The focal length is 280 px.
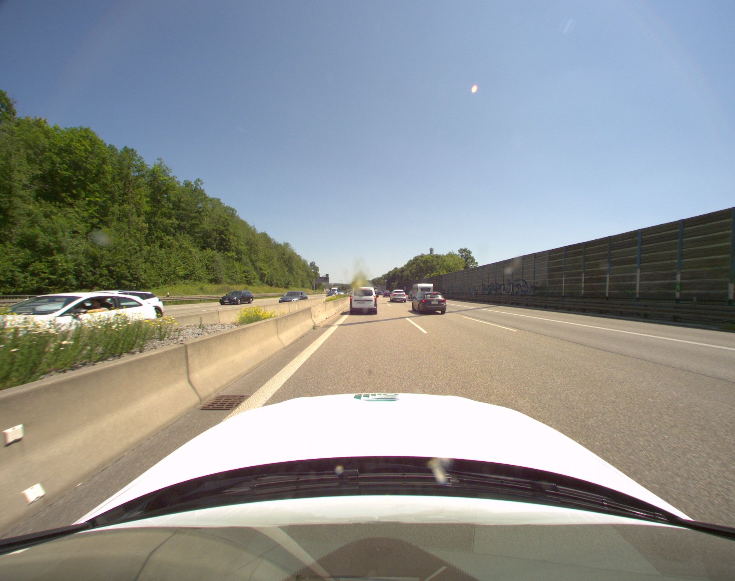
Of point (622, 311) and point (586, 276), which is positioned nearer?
point (622, 311)

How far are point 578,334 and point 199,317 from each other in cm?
1173

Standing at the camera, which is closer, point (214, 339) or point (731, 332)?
point (214, 339)

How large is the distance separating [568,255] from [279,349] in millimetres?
23171

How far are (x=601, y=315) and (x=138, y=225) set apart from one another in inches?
1917

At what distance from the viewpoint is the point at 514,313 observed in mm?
17653

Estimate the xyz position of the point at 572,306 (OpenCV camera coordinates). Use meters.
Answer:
(13.71, 1.19, 18.87)

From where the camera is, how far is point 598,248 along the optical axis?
734 inches

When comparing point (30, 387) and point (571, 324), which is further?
point (571, 324)

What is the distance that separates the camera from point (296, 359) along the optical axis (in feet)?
20.3

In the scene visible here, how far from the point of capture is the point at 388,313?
18.9m

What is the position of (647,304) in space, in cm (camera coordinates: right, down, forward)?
(1399, 79, 1401)

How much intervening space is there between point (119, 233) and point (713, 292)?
2047 inches

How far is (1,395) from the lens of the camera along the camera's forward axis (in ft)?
7.31

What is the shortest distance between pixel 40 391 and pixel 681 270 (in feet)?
69.9

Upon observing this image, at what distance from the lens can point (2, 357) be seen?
235 cm

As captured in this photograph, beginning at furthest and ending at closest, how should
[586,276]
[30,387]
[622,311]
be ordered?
1. [586,276]
2. [622,311]
3. [30,387]

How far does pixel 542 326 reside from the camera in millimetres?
11440

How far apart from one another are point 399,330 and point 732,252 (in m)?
14.6

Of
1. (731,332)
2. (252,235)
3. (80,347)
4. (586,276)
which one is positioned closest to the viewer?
(80,347)

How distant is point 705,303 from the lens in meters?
12.6

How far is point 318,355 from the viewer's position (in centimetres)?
659

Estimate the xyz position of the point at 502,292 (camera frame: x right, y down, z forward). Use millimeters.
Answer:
(15158, 353, 32248)
